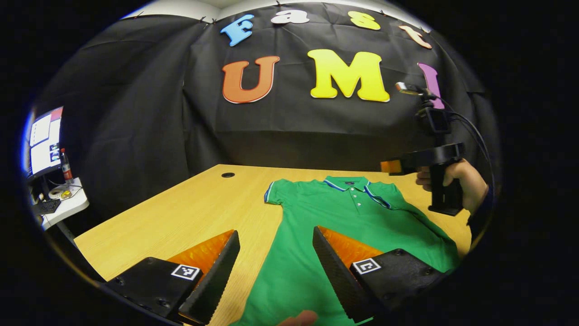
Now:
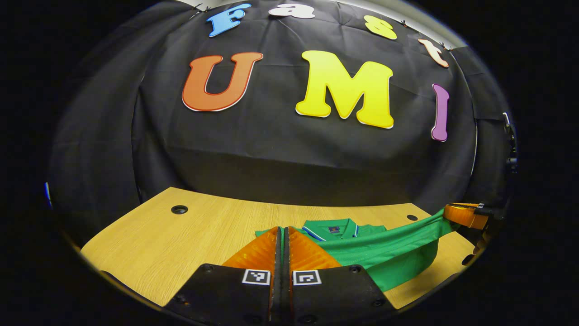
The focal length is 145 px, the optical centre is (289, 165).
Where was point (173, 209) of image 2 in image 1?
[222, 175]
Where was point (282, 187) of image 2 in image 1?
[307, 153]
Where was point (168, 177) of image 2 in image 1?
[215, 157]
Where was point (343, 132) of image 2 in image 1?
[349, 107]
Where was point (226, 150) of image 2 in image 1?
[263, 128]
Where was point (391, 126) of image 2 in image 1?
[387, 99]
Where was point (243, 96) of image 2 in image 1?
[271, 89]
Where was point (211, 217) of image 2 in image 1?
[254, 176]
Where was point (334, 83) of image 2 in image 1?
[335, 72]
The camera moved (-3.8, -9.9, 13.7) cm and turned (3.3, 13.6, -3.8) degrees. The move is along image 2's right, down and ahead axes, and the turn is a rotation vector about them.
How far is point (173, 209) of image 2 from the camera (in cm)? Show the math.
Same point in image 1: (222, 175)
Lens distortion: too large to triangulate
Depth ~ 30.7 cm
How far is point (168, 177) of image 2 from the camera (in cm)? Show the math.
Same point in image 1: (215, 157)
Lens distortion: too large to triangulate
Depth ~ 41.1 cm
